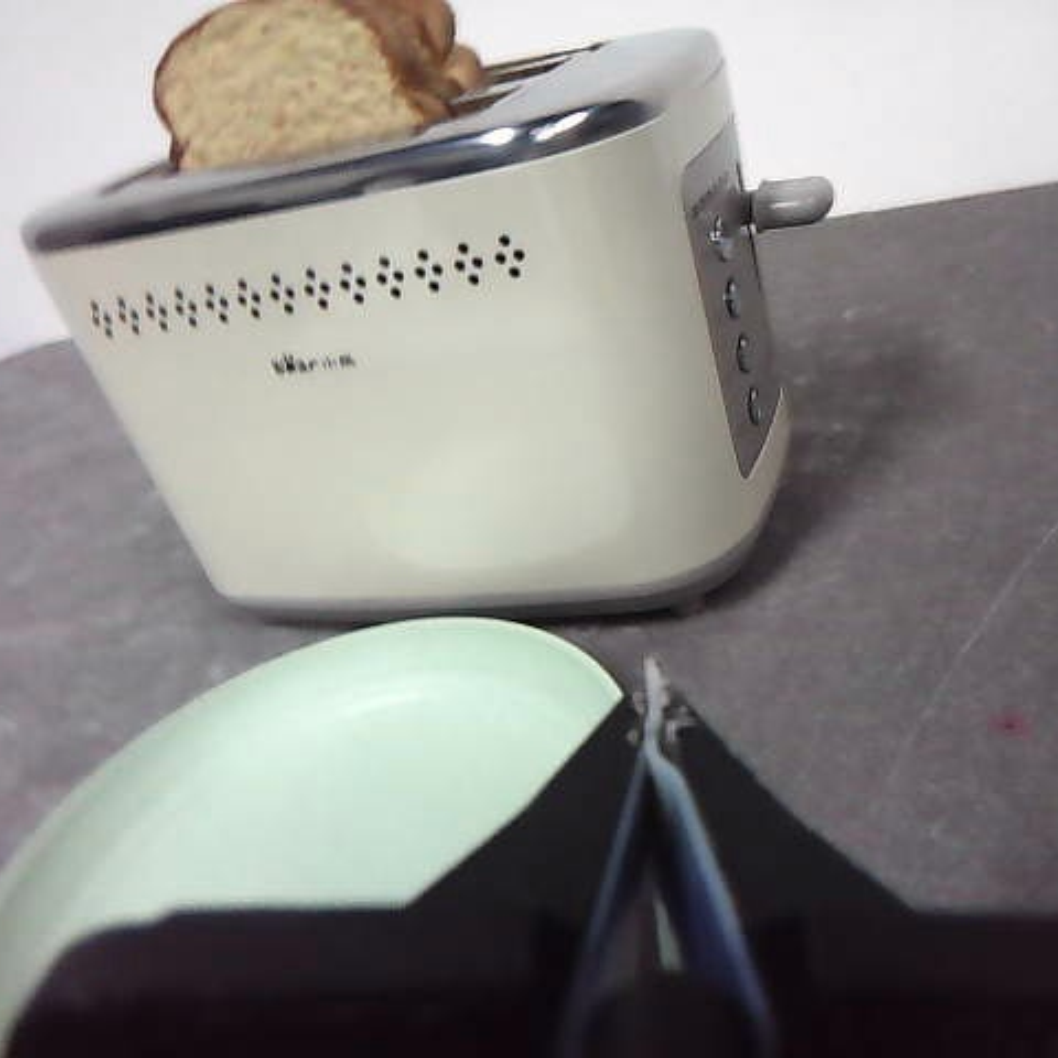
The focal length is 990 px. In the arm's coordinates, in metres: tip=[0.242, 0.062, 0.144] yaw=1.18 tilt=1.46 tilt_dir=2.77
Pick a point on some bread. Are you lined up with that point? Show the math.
Bread: at (265, 91)
Where the gripper would land if lowered vertically: below the image
Gap right in the image ≈ -0.114 m
Gap up in the image ≈ 0.253 m
Image right, in the arm's axes = (cos(yaw), sin(yaw)) = (cos(1.18), sin(1.18)) = (0.381, 0.925)
Image up, in the arm's axes = (-sin(yaw), cos(yaw)) = (-0.925, 0.381)
Move = gap right × image right + gap up × image up = -0.114 × (0.381, 0.925) + 0.253 × (-0.925, 0.381) = (-0.277, -0.009) m
New position = tip + move = (0.242, 0.062) + (-0.277, -0.009) = (-0.035, 0.053) m
Distance to move = √((-0.277)² + (-0.009)²) = 0.277 m
Lined up (within 0.02 m)? 0.277 ≥ 0.02, so no
